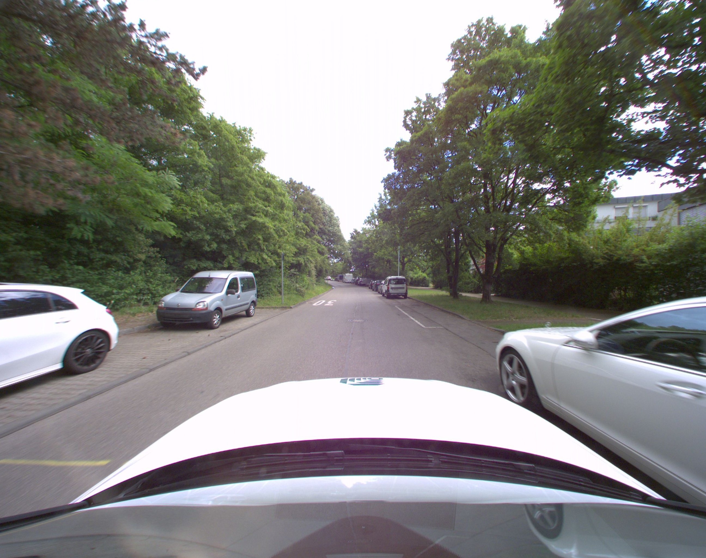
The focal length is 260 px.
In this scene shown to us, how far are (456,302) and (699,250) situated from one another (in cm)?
839

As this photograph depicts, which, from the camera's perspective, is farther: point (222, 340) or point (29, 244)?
point (29, 244)

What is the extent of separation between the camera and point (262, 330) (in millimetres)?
7963

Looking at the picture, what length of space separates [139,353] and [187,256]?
31.1ft

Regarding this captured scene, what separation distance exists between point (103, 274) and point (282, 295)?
7.14 metres

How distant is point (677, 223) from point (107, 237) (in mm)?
24744

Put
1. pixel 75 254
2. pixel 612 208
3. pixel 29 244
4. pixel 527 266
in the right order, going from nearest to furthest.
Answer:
pixel 29 244
pixel 75 254
pixel 527 266
pixel 612 208

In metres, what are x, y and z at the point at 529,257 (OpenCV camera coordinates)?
(10.27, -1.16, 15.86)

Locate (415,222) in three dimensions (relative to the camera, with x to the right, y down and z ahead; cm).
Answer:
(393, -370, 1794)

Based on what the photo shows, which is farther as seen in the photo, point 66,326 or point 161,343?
point 161,343

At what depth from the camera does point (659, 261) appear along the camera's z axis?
365 inches

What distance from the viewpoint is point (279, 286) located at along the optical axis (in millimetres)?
17549

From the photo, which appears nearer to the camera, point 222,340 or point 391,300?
point 222,340

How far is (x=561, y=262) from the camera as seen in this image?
13823 mm

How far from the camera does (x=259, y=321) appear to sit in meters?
9.47

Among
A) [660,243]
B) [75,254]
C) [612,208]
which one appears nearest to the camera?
[75,254]

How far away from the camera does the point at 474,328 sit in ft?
26.8

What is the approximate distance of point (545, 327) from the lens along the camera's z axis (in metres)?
3.35

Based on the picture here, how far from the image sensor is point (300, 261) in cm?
2048

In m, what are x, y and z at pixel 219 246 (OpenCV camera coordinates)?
(-7.24, -1.60, 13.86)

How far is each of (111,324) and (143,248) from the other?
7721 mm

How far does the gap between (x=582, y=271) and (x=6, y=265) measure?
2096cm

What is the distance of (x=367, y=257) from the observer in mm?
52878
